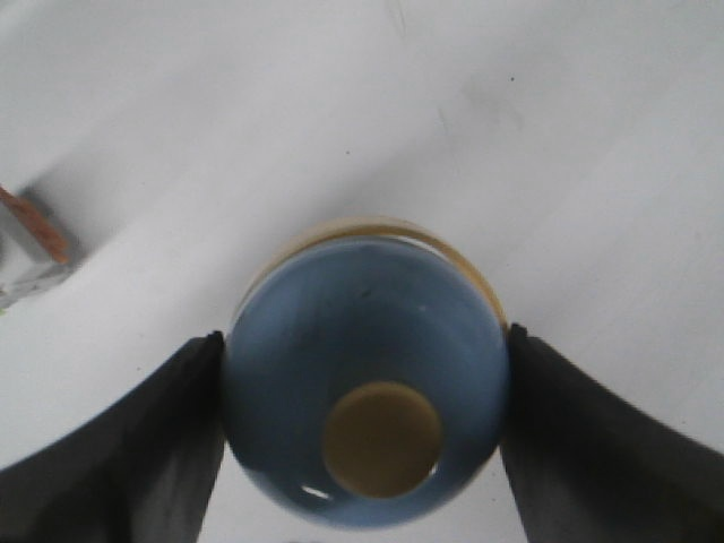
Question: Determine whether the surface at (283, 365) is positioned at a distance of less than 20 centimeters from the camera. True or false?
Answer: True.

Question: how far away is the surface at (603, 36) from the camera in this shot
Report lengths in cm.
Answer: 24.8

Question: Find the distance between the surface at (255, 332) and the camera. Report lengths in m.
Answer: 0.097

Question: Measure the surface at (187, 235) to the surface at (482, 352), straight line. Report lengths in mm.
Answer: 164

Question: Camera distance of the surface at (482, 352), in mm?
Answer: 97

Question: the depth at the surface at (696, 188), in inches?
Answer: 9.9

